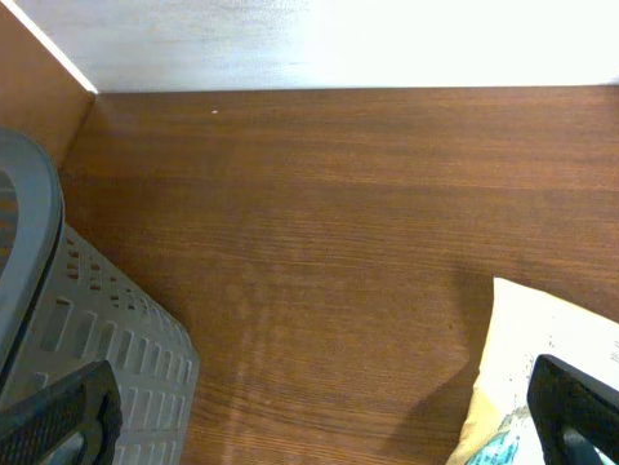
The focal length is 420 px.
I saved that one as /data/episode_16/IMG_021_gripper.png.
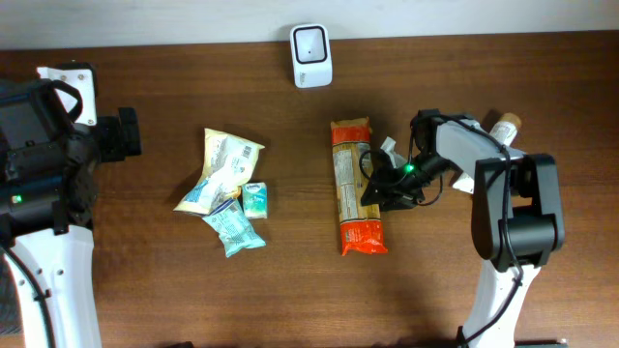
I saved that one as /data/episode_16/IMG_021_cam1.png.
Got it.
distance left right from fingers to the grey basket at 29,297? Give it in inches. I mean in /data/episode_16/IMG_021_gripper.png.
It comes to 4.9 inches to the left.
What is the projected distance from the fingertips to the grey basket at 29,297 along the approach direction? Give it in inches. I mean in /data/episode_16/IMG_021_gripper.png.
The grey basket at 29,297 is 2.9 inches ahead.
